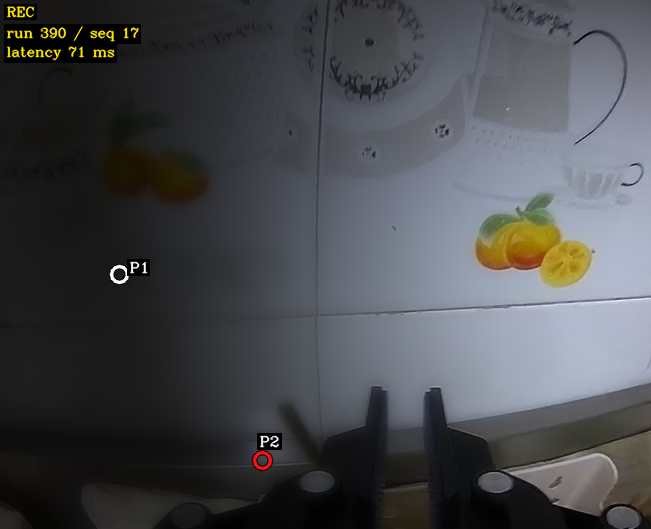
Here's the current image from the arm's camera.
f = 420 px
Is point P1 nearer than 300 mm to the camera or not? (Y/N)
Y
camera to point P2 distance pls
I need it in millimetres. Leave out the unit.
284
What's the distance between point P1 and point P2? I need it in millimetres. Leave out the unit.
165
